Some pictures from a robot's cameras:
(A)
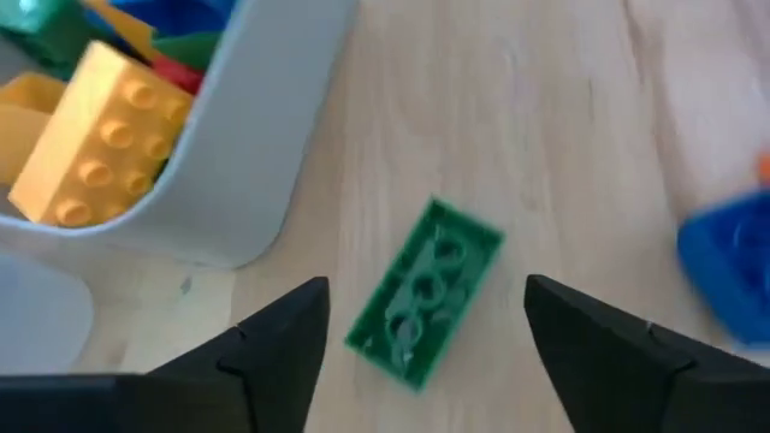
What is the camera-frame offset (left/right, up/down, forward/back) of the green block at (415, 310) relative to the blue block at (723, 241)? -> Left: 4.3 inches / down: 1.0 inches / forward: 0.2 inches
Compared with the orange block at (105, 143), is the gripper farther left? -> No
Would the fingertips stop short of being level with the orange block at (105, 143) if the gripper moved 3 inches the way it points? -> No
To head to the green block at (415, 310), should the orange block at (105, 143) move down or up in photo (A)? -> Down
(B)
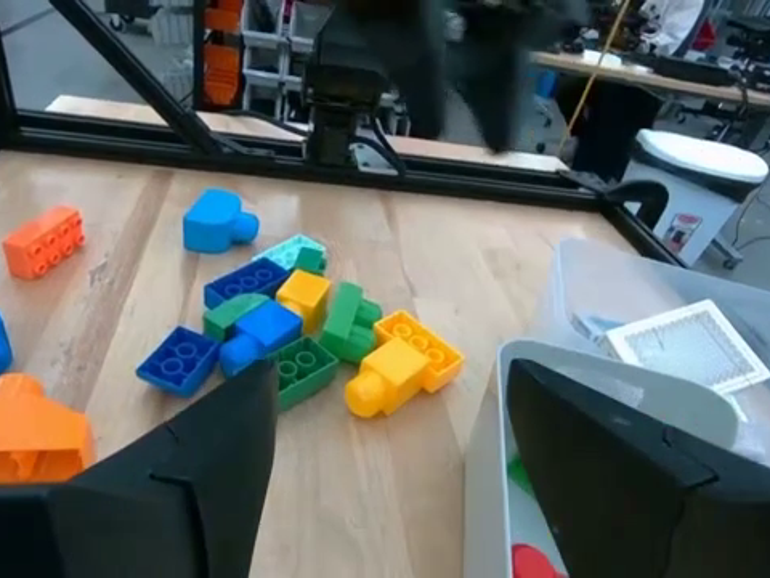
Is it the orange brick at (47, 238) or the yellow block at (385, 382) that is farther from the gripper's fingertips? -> The orange brick
